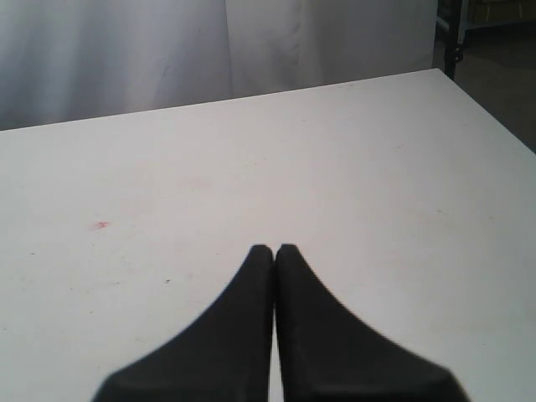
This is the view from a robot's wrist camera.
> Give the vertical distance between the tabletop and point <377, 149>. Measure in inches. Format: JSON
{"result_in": 0.0}
